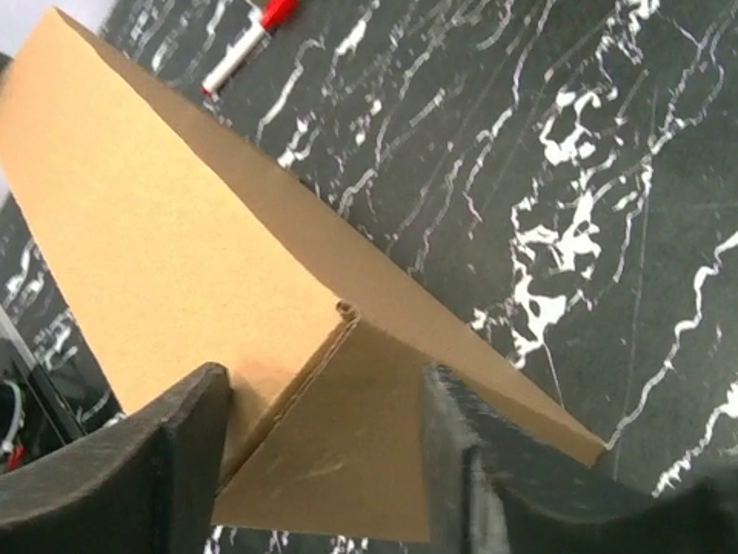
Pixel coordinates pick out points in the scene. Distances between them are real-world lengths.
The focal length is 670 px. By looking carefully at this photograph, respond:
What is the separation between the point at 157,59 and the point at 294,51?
188mm

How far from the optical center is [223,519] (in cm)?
15.3

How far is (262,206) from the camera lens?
7.56 inches

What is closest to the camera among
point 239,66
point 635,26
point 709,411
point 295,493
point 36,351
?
point 295,493

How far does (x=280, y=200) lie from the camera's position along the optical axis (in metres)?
0.244

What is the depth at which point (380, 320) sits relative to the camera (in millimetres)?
157

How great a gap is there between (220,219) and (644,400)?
193 mm

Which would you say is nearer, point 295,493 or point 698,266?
point 295,493

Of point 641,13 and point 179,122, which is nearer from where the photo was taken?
point 179,122

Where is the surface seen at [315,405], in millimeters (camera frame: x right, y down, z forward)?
(-12, 29, 149)

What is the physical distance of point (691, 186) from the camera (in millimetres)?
292

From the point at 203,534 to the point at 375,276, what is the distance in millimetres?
131

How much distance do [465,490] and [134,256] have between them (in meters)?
0.132

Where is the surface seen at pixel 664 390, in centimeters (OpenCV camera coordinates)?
(12.0, 4.6, 27.0)

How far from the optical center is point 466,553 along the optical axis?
9.0 centimetres

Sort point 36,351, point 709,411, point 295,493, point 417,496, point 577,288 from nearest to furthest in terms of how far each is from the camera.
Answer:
point 295,493 → point 417,496 → point 709,411 → point 577,288 → point 36,351

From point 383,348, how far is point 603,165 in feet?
0.688

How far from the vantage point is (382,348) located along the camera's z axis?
0.153 meters

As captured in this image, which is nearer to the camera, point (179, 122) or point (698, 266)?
point (179, 122)

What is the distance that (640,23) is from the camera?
33.3 cm

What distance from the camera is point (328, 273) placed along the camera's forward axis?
0.550 ft

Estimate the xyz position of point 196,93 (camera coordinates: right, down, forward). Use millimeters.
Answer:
(-144, -152, 553)

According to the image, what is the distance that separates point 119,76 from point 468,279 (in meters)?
0.189
